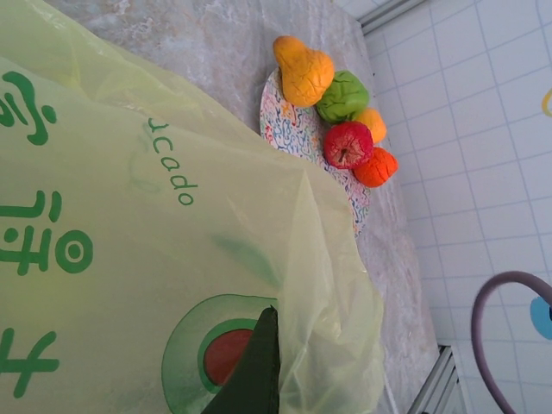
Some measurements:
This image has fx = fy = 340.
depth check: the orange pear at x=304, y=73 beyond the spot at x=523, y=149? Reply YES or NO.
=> NO
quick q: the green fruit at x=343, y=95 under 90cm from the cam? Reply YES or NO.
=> YES
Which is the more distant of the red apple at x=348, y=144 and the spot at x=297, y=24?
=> spot at x=297, y=24
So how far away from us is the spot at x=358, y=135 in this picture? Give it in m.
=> 0.429
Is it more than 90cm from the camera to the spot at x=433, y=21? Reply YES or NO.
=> NO
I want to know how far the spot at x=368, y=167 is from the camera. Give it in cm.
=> 49.4
